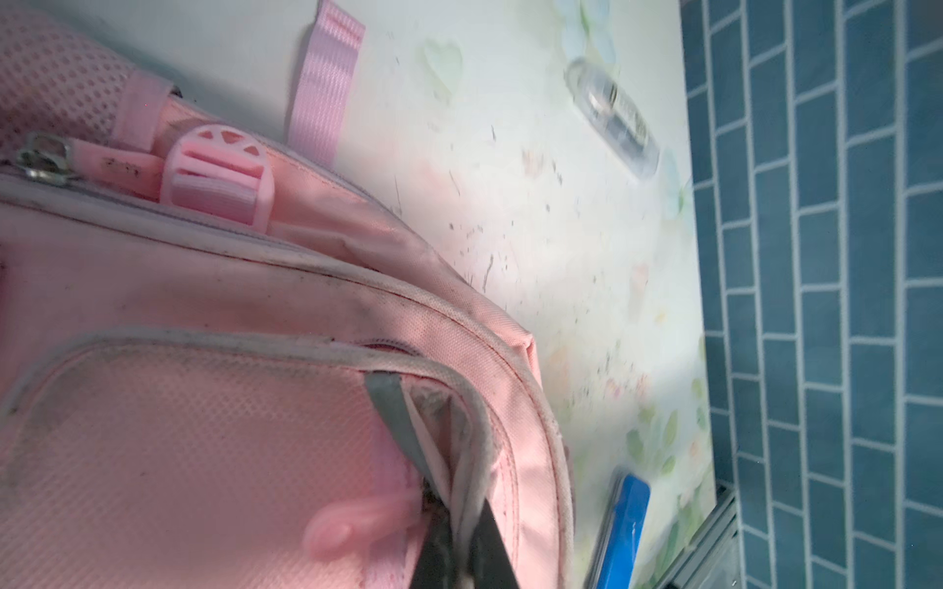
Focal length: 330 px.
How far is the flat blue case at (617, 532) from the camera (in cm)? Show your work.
True size ≈ 4.5 cm
Edge pixels: (601, 529), (640, 538)
Apparent size = √((640 − 601)² + (538 − 529)²) = 40 px
Distance from the camera = focal length × true size / apparent size = 330 × 4.5 / 40 = 37.1 cm
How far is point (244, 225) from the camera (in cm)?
14.5
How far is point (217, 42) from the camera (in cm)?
17.3
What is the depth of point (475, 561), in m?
0.07
